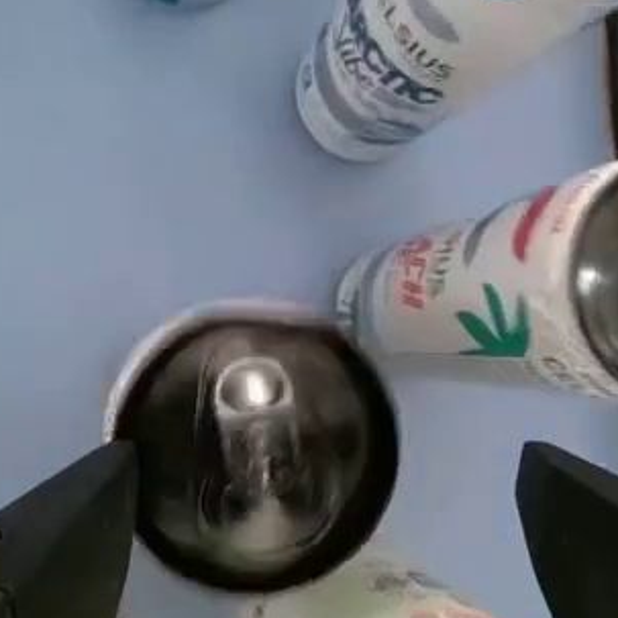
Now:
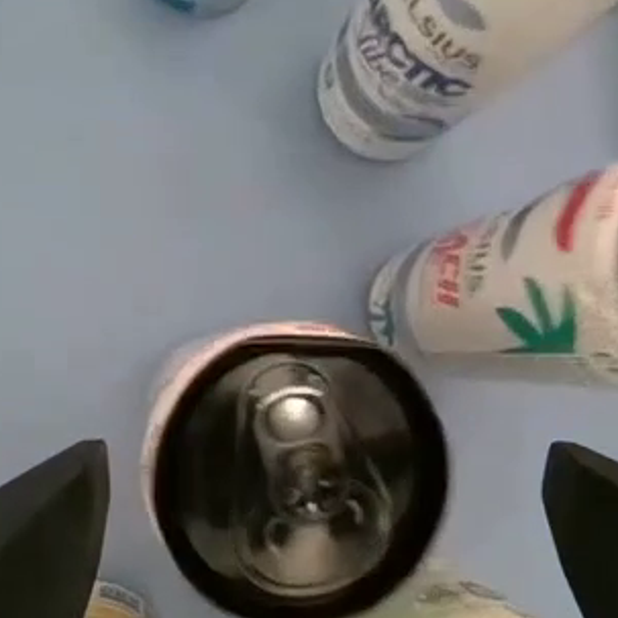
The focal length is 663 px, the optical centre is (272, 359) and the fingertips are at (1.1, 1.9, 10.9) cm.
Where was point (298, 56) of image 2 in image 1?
[280, 53]
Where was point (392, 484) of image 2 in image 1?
[344, 464]
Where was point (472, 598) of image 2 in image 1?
[416, 587]
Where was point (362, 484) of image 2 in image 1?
[315, 463]
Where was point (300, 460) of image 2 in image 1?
[256, 433]
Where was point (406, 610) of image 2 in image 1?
[354, 595]
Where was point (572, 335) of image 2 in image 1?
[524, 340]
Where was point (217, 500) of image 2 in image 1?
[175, 471]
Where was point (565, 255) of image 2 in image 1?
[521, 265]
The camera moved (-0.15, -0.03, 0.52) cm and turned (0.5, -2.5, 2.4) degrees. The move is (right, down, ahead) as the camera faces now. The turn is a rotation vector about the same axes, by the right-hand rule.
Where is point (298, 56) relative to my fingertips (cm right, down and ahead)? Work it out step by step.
Same point in image 1: (280, 53)
Lens distortion: small
Corrected for the turn = (280, 53) rotated by (-0.5, 2.5, -2.4) degrees = (296, 59)
Parallax in y = 59 - 56 = 3 px, too small to triangulate
Depth by eye ~ 28.2 cm
Right of the camera = (x - centre x) * depth / focal length = (298 - 272) * 28.2 / 663 = 1.1 cm
Down from the camera = (y - centre y) * depth / focal length = (56 - 359) * 28.2 / 663 = -12.9 cm
From the fingertips = (right, down, depth) - fingertips = (1.1, -12.9, 28.2) - (1.1, 1.9, 10.9) = (0.0, -14.8, 17.3) cm
Between the fingers? no
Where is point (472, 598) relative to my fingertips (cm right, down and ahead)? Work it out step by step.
Same point in image 1: (416, 587)
Lens distortion: small, but there's too little parallax to triangulate reliably
Depth by eye ~ 13.9 cm
Right of the camera = (x - centre x) * depth / focal length = (472 - 272) * 13.9 / 663 = 4.2 cm
Down from the camera = (y - centre y) * depth / focal length = (598 - 359) * 13.9 / 663 = 5.0 cm
From the fingertips = (right, down, depth) - fingertips = (4.2, 5.0, 13.9) - (1.1, 1.9, 10.9) = (3.1, 3.1, 3.0) cm
Between the fingers? no
